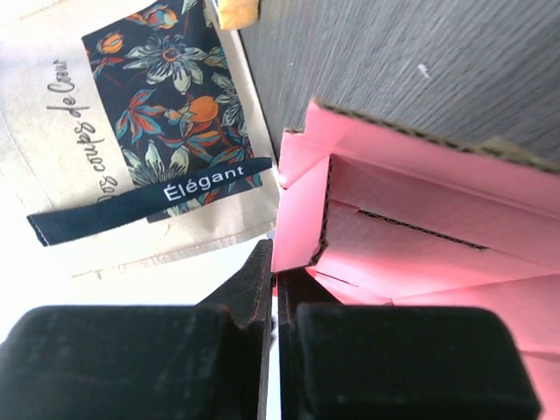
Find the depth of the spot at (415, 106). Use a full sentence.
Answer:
The spot at (415, 106) sits 128 millimetres from the camera.
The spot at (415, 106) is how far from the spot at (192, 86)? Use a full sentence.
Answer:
The spot at (192, 86) and the spot at (415, 106) sit about 271 millimetres from each other.
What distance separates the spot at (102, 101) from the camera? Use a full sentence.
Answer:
The depth of the spot at (102, 101) is 318 millimetres.
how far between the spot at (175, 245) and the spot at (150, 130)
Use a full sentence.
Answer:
Between the spot at (175, 245) and the spot at (150, 130), the distance is 129 millimetres.
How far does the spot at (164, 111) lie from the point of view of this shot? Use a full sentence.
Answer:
The spot at (164, 111) is at a depth of 337 millimetres.
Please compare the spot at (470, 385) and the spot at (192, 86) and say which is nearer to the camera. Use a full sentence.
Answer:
Weighing the spot at (470, 385) against the spot at (192, 86) for camera distance, the nearer is the spot at (470, 385).
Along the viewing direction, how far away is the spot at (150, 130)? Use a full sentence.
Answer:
The estimated depth of the spot at (150, 130) from the camera is 338 millimetres.
